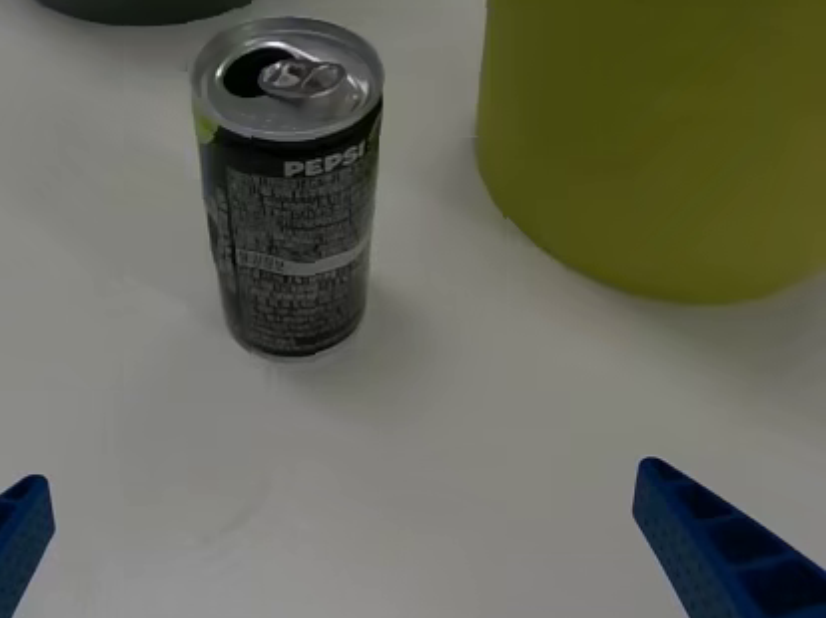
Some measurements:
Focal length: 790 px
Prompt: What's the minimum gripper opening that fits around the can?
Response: 4.8 cm

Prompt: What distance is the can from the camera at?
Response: 19.6 cm

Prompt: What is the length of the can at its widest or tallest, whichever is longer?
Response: 11.1 cm

